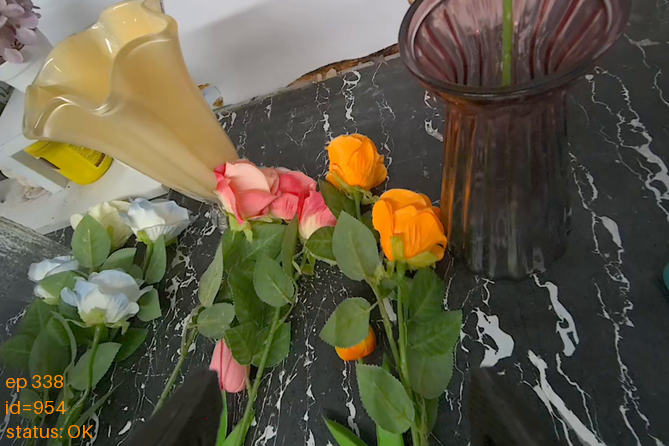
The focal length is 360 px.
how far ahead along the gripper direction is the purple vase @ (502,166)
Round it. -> approximately 13 cm
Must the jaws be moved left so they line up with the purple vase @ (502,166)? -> no
